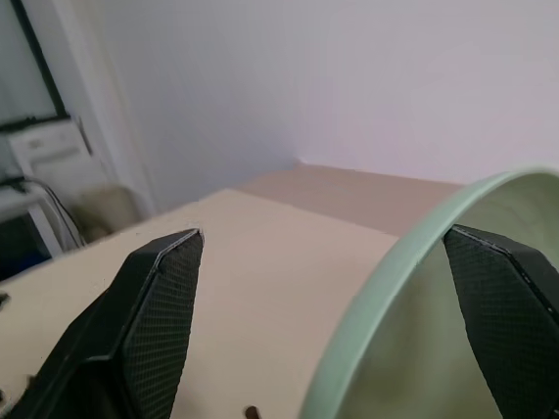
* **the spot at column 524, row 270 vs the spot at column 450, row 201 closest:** the spot at column 524, row 270
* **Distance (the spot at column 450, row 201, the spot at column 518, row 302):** 0.04 m
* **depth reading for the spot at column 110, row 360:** 0.06 m
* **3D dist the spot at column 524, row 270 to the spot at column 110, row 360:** 0.07 m
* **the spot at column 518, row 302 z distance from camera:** 0.07 m
